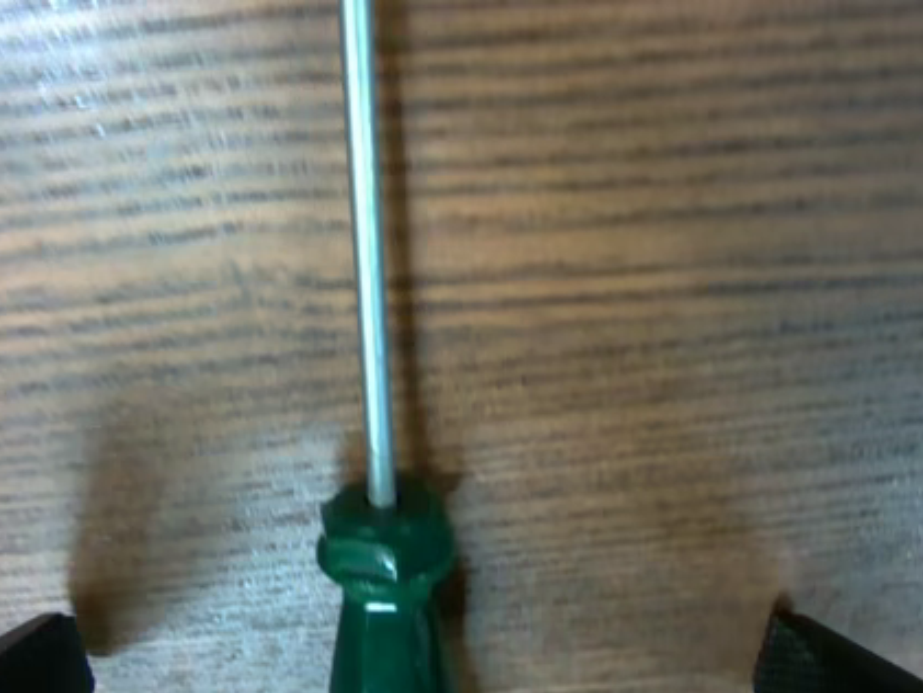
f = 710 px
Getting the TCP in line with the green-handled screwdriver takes 0.3 cm to the left and 2.4 cm up.
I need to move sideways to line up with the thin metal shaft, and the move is 0.5 cm to the left.
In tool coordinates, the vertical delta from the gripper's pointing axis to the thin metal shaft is 7.2 cm up.
